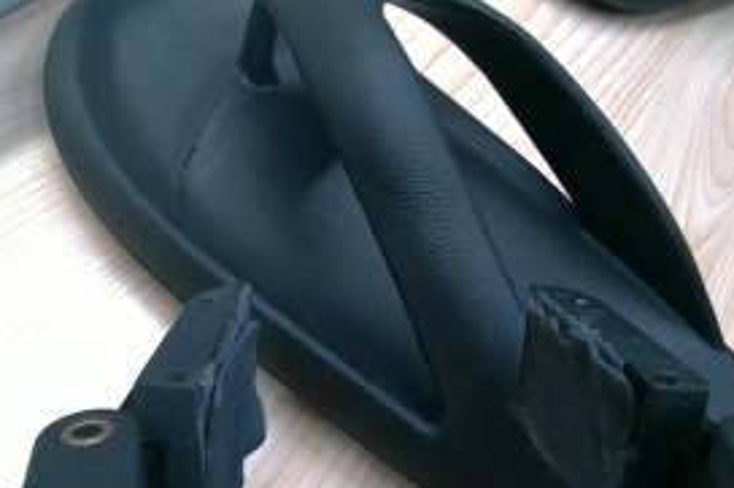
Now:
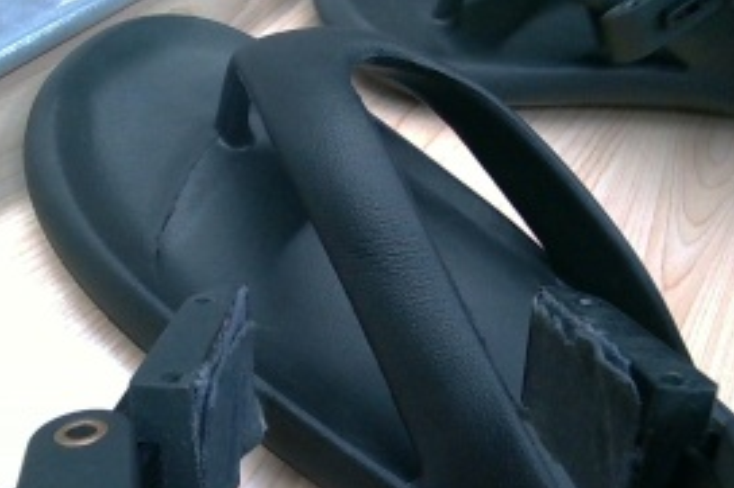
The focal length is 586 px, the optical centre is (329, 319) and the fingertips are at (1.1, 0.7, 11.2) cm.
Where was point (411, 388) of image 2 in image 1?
[436, 329]
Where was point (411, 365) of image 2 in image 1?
[437, 305]
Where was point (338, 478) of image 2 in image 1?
[358, 419]
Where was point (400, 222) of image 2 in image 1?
[432, 159]
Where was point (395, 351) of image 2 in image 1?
[421, 291]
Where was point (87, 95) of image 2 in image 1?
[108, 27]
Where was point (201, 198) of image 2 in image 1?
[224, 136]
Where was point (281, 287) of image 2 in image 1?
[305, 228]
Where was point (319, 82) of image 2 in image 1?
[352, 14]
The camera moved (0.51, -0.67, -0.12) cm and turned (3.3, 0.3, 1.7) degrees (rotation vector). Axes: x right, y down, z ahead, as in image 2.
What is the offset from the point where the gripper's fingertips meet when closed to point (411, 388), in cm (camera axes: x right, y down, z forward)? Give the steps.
Match in image 1: (436, 329)
Lens distortion: small
Without the rotation = (436, 329) rotated by (-3.3, -0.3, -1.7) degrees = (434, 360)
Shift in y = 360 − 388 = -28 px
Pixels from centre = 360 − 319 = 41 px
Depth = (focal length × move down − pixels from centre × move ahead) / shift = (586 × (-0.67) − 41 × (-0.12)) / (-28) = (-392.62 − (-4.92)) / (-28) = -387.7 / (-28) = 13.8 cm
Right of the camera = (x − centre x) × depth / focal length = (411 − 329) × 13.8 / 586 = 1.9 cm
Down from the camera = (y − centre y) × depth / focal length = (388 − 319) × 13.8 / 586 = 1.6 cm
Offset = (right, down, depth) − fingertips = (1.9, 1.6, 13.8) − (1.1, 0.7, 11.2) = (0.8, 0.9, 2.6) cm
If I closed now, would that point be between the fingertips? no
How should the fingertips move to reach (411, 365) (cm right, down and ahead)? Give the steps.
Match in image 1: (437, 305)
Lens distortion: small
Without the rotation = (437, 305) rotated by (-3.3, -0.3, -1.7) degrees = (434, 336)
Shift in y = 336 − 365 = -29 px
Pixels from centre = 336 − 319 = 17 px
Depth = (focal length × move down − pixels from centre × move ahead) / shift = (586 × (-0.67) − 17 × (-0.12)) / (-29) = (-392.62 − (-2.04)) / (-29) = -390.58 / (-29) = 13.5 cm
Right of the camera = (x − centre x) × depth / focal length = (411 − 329) × 13.5 / 586 = 1.9 cm
Down from the camera = (y − centre y) × depth / focal length = (365 − 319) × 13.5 / 586 = 1.1 cm
Offset = (right, down, depth) − fingertips = (1.9, 1.1, 13.5) − (1.1, 0.7, 11.2) = (0.8, 0.4, 2.3) cm
If I closed now, would that point be between the fingertips? no
